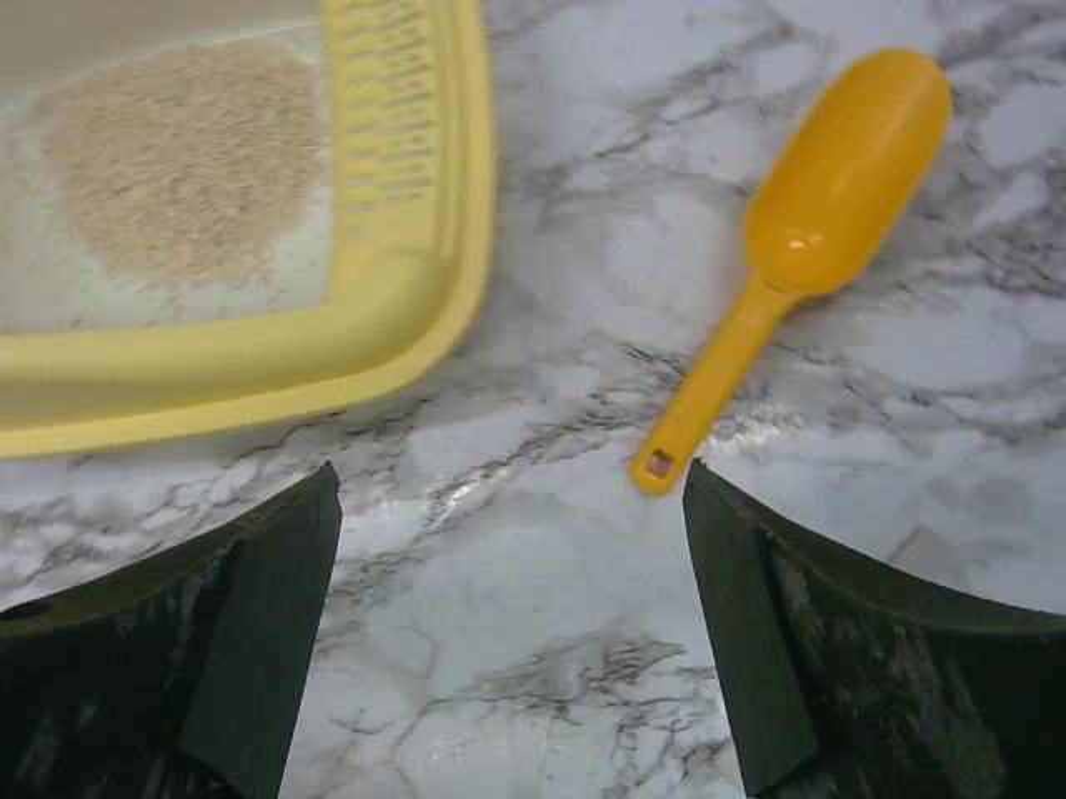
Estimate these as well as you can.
Question: If an object at the centre and the handle were listed from left to right, would the handle be listed after or before the centre object?
Answer: after

Question: To centre the handle in a zoomed-in view, which direction should the view window pan, left or right?
Answer: right

